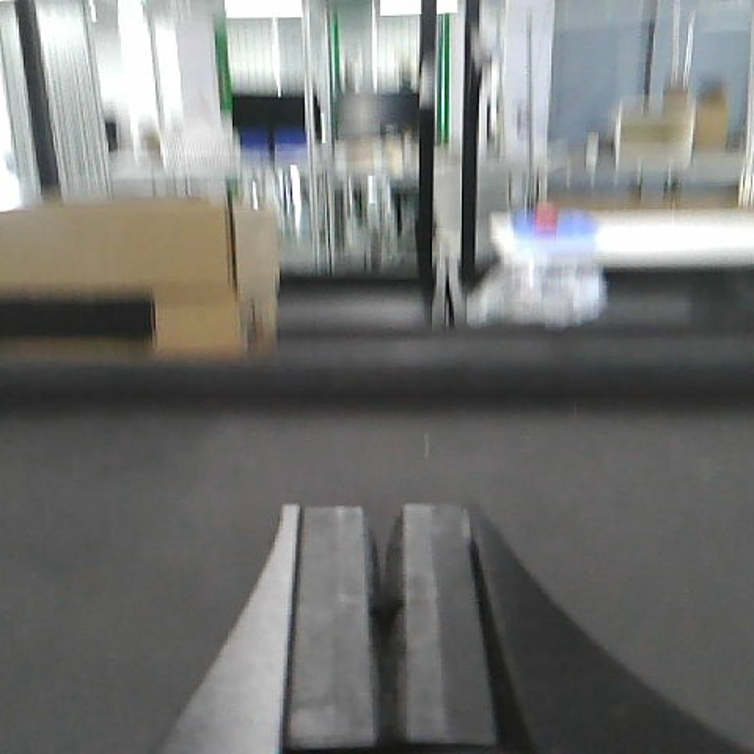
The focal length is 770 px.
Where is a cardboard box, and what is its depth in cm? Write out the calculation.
Pixel: (190, 266)
Edge pixels: (81, 204), (81, 352)
Size in pixels = 352 − 204 = 148 px
Actual size ≈ 19.0 cm
Distance = focal length × actual size / size in pixels = 770 × 19.0 / 148 = 98.9 cm
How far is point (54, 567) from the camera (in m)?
0.721
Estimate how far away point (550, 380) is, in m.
1.015
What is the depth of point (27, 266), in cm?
100.0
